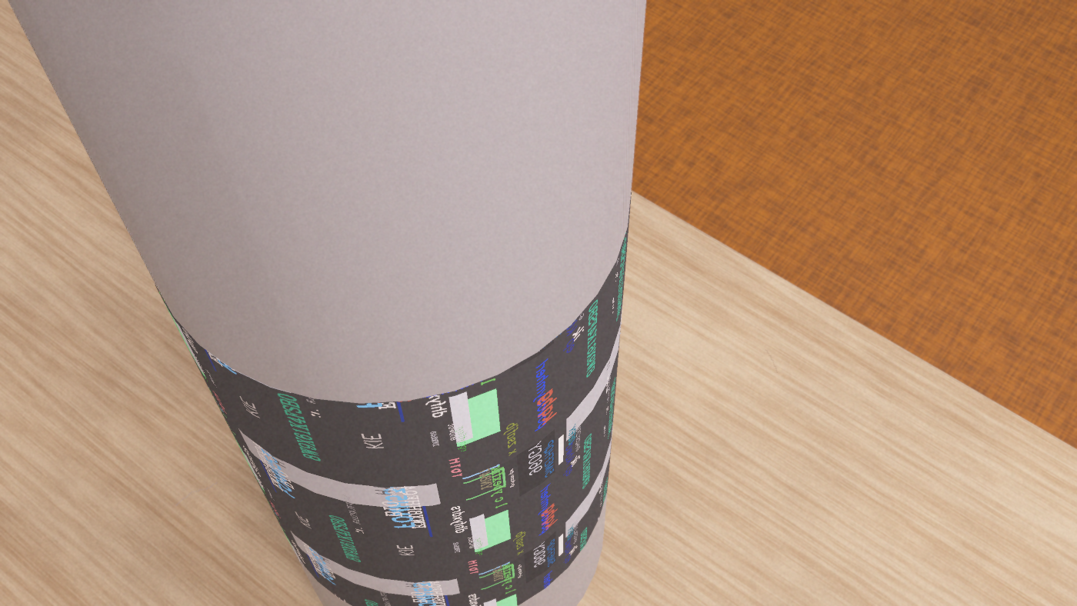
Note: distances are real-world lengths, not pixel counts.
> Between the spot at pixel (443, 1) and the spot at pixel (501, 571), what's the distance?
16.8 cm
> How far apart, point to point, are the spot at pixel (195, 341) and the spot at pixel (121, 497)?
17.4 cm
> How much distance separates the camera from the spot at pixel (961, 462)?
35.2 cm
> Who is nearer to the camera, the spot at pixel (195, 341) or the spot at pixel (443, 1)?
the spot at pixel (443, 1)
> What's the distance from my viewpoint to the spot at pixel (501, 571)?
26.7 cm
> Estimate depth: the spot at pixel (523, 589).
28.3 cm
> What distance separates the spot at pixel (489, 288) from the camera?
17.2 cm
